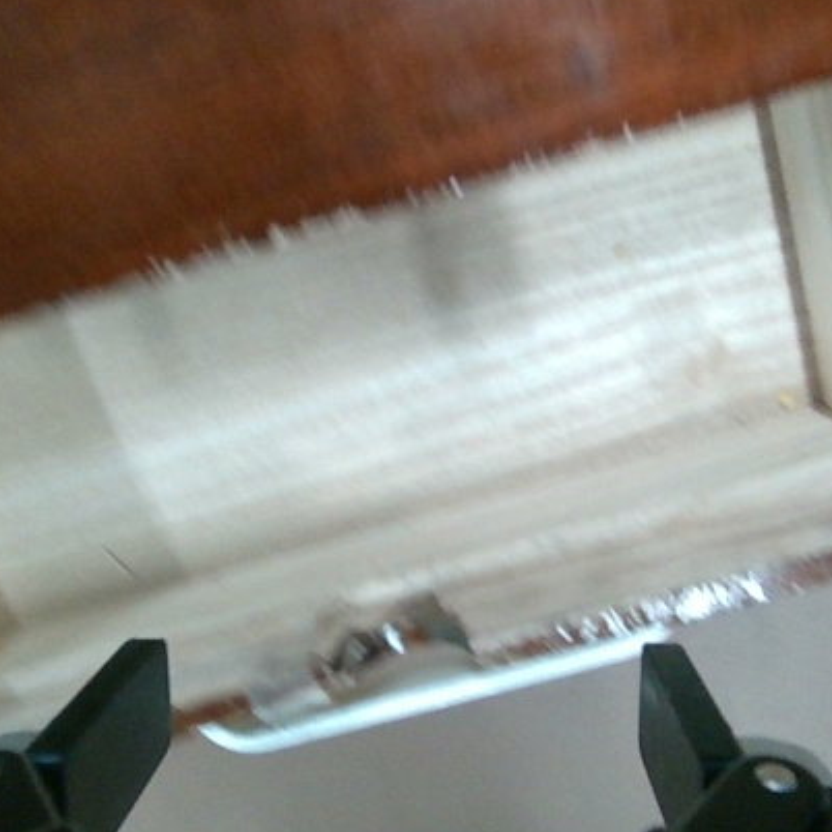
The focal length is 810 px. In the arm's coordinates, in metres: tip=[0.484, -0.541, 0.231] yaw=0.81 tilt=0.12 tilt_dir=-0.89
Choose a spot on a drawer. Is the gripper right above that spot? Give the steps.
Drawer: pixel (408, 433)
Where the gripper would land: (431, 486)
Offset right in the image ≈ -0.008 m
Offset up in the image ≈ 0.020 m
Image right, in the arm's axes = (cos(yaw), sin(yaw)) = (cos(0.81), sin(0.81)) = (0.689, 0.724)
Image up, in the arm's axes = (-sin(yaw), cos(yaw)) = (-0.724, 0.689)
Move = offset right × image right + offset up × image up = -0.008 × (0.689, 0.724) + 0.020 × (-0.724, 0.689) = (-0.020, 0.008) m
New position = tip + move = (0.484, -0.541) + (-0.020, 0.008) = (0.464, -0.533) m
Distance to move = √((-0.020)² + 0.008²) = 0.022 m
Lined up (within 0.02 m)? 0.022 ≥ 0.02, so no
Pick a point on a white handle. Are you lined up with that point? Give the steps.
White handle: pixel (408, 688)
Where the gripper would land: (431, 486)
Offset right in the image ≈ -0.005 m
Offset up in the image ≈ -0.038 m
Image right, in the arm's axes = (cos(yaw), sin(yaw)) = (cos(0.81), sin(0.81)) = (0.689, 0.724)
Image up, in the arm's axes = (-sin(yaw), cos(yaw)) = (-0.724, 0.689)
Move = offset right × image right + offset up × image up = -0.005 × (0.689, 0.724) + (-0.038) × (-0.724, 0.689) = (0.024, -0.030) m
New position = tip + move = (0.484, -0.541) + (0.024, -0.030) = (0.508, -0.571) m
Distance to move = √(0.024² + (-0.030)²) = 0.038 m
Lined up (within 0.02 m)? 0.038 ≥ 0.02, so no
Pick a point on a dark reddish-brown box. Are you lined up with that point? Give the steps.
Dark reddish-brown box: pixel (305, 61)
Where the gripper would land: (431, 486)
Offset right in the image ≈ -0.018 m
Offset up in the image ≈ 0.126 m
Image right, in the arm's axes = (cos(yaw), sin(yaw)) = (cos(0.81), sin(0.81)) = (0.689, 0.724)
Image up, in the arm's axes = (-sin(yaw), cos(yaw)) = (-0.724, 0.689)
Move = offset right × image right + offset up × image up = -0.018 × (0.689, 0.724) + 0.126 × (-0.724, 0.689) = (-0.104, 0.074) m
New position = tip + move = (0.484, -0.541) + (-0.104, 0.074) = (0.380, -0.467) m
Distance to move = √((-0.104)² + 0.074²) = 0.128 m
Lined up (within 0.02 m)? 0.128 ≥ 0.02, so no
